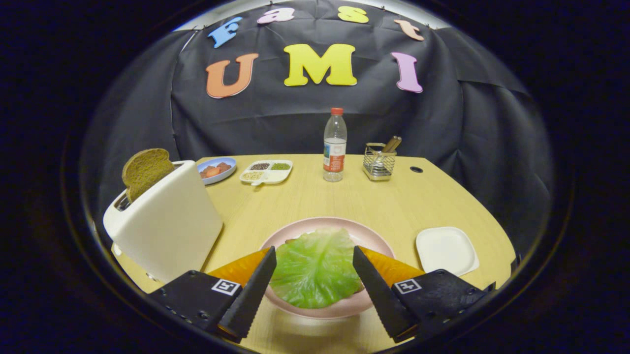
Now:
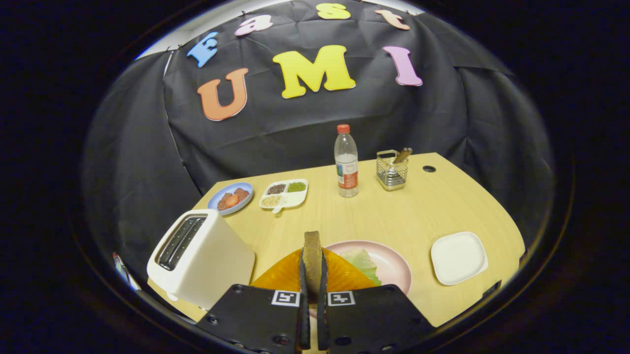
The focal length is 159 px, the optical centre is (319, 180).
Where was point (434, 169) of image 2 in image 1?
[421, 170]
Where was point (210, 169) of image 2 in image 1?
[198, 144]
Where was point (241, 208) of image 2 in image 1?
[220, 180]
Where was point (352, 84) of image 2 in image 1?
[353, 82]
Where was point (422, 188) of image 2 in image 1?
[408, 184]
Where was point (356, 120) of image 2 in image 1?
[350, 115]
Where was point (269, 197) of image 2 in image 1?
[251, 172]
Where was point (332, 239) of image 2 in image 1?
[309, 215]
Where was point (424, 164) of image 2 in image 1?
[412, 165]
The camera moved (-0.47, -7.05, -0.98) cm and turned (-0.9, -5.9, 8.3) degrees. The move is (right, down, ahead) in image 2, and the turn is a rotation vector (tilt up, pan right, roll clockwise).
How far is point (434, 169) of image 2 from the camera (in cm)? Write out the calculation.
Match in image 1: (421, 170)
Lens distortion: too large to triangulate
Depth ≈ 52.6 cm
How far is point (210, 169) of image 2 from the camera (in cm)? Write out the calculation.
Match in image 1: (198, 144)
Lens distortion: too large to triangulate
Depth ≈ 77.9 cm
